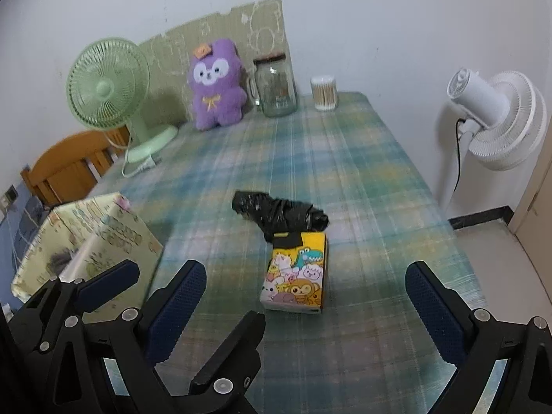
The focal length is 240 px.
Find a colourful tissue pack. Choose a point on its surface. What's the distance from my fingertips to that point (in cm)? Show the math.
Where the fingertips would meet: at (307, 261), depth: about 12.9 cm
Colourful tissue pack: at (295, 275), depth: about 19.6 cm
Ahead = object depth - fingertip depth = 19.6 - 12.9 = 6.7 cm
Right of the fingertips: about -1.0 cm
Down from the fingertips: about 3.2 cm
Total distance = sqrt(ahead^2 + right^2 + down^2) = sqrt(6.7^2 + (-1.0)^2 + 3.2^2) = 7.5 cm
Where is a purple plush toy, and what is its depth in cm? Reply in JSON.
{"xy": [218, 102], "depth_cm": 50.0}
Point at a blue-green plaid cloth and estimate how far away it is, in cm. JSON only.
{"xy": [362, 365], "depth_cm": 14.9}
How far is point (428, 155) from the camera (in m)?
0.743
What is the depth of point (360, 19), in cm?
47.5
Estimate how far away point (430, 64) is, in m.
0.544
